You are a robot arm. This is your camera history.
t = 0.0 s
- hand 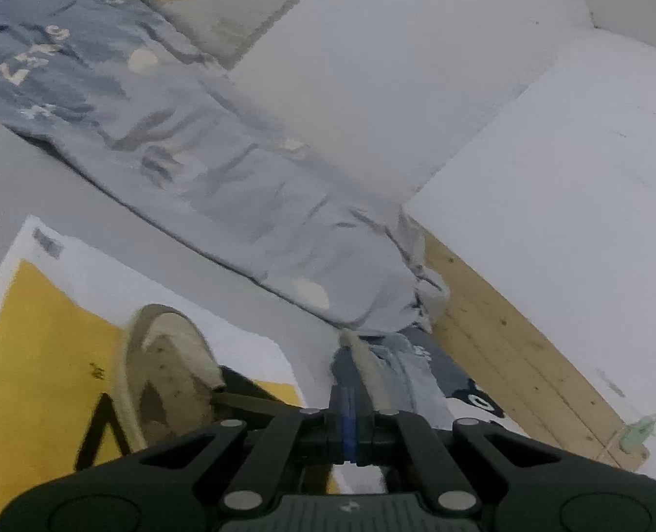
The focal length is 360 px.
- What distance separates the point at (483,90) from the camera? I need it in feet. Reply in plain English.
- 5.2 feet or so.
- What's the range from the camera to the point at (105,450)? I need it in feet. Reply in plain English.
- Looks like 0.6 feet.
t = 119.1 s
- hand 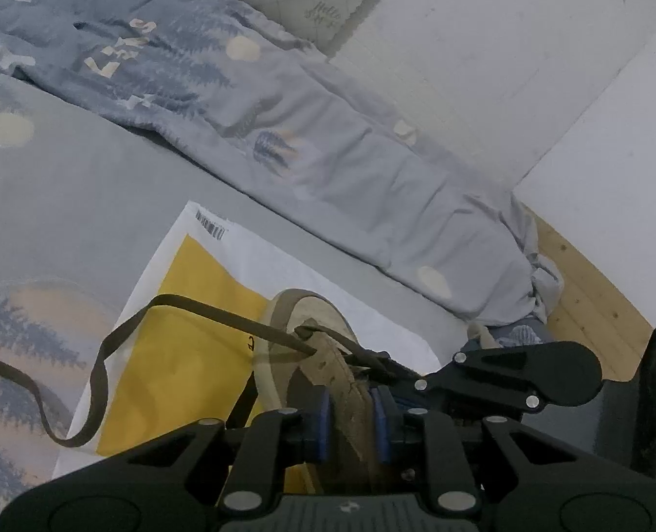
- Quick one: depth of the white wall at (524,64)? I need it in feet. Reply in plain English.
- Somewhere near 3.9 feet.
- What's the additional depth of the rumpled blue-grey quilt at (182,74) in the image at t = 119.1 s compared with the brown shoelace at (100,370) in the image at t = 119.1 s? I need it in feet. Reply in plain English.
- 1.5 feet farther.
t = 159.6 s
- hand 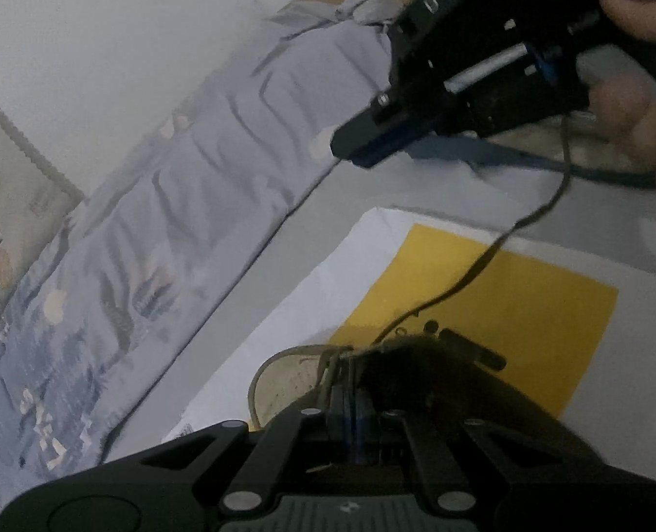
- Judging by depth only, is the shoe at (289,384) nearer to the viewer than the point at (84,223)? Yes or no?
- Yes.
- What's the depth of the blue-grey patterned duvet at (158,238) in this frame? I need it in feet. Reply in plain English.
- Close to 2.2 feet.
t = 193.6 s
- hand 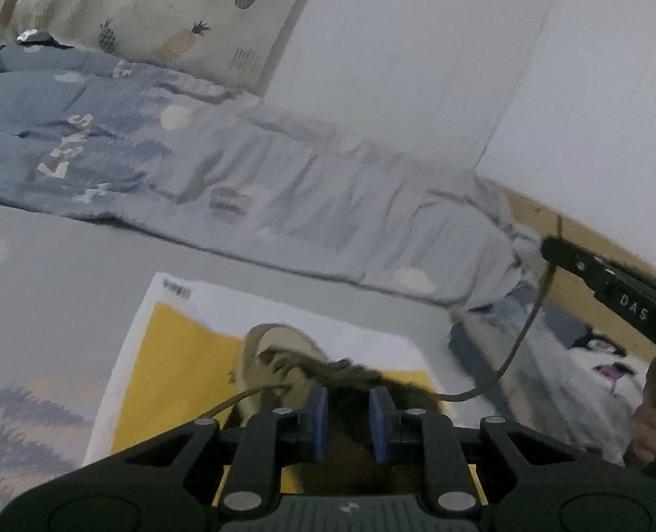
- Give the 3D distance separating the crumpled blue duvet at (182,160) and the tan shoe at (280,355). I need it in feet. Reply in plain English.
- I'd say 1.9 feet.
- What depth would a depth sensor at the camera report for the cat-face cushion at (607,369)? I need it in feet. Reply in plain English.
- The camera is 1.9 feet from the cat-face cushion at (607,369).
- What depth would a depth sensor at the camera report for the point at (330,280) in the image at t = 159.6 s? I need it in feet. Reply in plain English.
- That's 1.2 feet.
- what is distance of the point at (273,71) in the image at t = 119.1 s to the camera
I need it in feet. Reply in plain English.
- Estimated at 2.3 feet.
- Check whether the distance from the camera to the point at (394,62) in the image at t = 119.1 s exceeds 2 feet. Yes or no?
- Yes.
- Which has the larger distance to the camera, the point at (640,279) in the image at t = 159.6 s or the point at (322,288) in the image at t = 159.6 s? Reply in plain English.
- The more distant is the point at (322,288) in the image at t = 159.6 s.
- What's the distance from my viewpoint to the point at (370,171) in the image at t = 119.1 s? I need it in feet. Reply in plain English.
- It's about 2.6 feet away.
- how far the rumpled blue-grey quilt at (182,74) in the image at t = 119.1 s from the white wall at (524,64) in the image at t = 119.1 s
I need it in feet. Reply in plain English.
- Around 4.4 feet.
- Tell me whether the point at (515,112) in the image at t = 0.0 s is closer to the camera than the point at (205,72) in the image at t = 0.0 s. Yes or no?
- No.
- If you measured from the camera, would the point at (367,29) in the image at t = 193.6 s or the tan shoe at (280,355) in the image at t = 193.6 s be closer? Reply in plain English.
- The tan shoe at (280,355) in the image at t = 193.6 s is nearer.
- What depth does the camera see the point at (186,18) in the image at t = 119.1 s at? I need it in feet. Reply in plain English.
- Looks like 2.0 feet.
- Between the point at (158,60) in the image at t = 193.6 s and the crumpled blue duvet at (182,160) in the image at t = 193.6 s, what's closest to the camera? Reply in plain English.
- The crumpled blue duvet at (182,160) in the image at t = 193.6 s is the nearer one.
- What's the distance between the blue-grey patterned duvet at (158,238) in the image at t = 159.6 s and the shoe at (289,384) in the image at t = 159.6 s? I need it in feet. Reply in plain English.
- About 1.8 feet apart.
